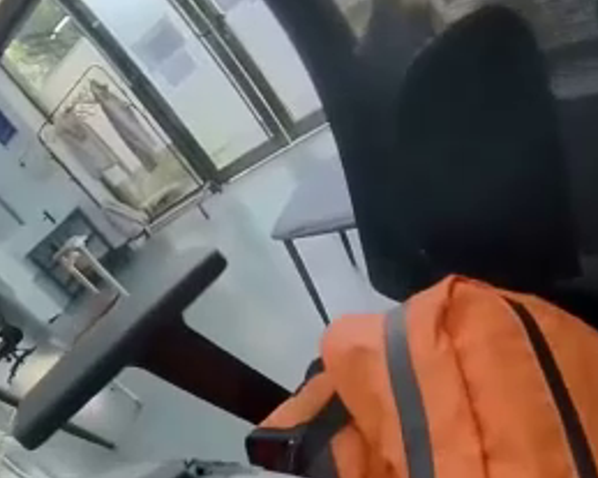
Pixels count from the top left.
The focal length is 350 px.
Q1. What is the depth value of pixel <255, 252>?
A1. 2.00m

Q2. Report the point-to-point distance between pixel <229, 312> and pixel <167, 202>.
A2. 2.22m

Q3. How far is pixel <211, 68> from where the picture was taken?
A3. 2.83m

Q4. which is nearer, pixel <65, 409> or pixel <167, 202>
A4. Pixel <65, 409>

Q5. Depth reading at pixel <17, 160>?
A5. 2.81m

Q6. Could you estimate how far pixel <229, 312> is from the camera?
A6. 1.63m

